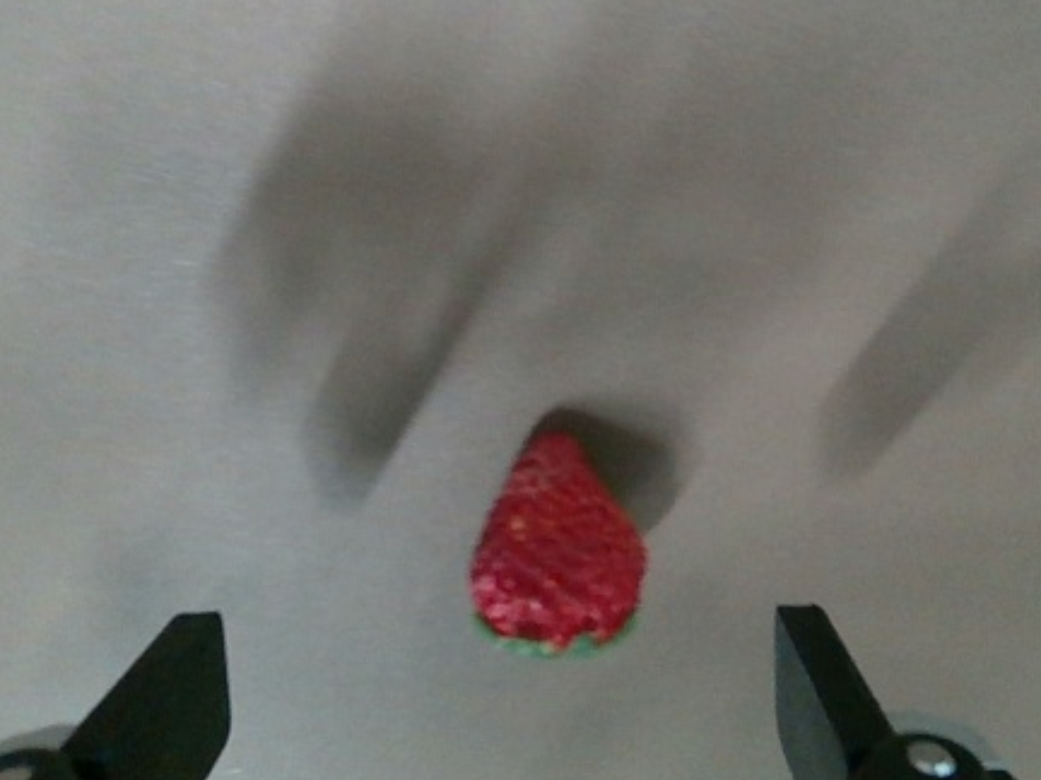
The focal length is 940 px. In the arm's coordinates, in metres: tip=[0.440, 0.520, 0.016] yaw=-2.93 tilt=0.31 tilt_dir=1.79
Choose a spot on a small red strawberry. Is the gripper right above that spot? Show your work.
Small red strawberry: pixel (555, 571)
Spot straight below the gripper: (507, 554)
Gap right in the picture ≈ 0.009 m
Gap up in the picture ≈ 0.019 m
Picture right, in the arm's axes = (cos(yaw), sin(yaw)) = (cos(-2.93), sin(-2.93)) = (-0.978, -0.210)
Picture up, in the arm's axes = (-sin(yaw), cos(yaw)) = (0.210, -0.978)
Move = gap right · picture right + gap up · picture up = 0.009 · (-0.978, -0.210) + 0.019 · (0.210, -0.978) = (-0.005, -0.020) m
Target = tip + move = (0.440, 0.520) + (-0.005, -0.020) = (0.435, 0.500) m
Length of the move = √((-0.005)² + (-0.020)²) = 0.021 m
Lined up (within 0.02 m)? 0.021 ≥ 0.02, so no
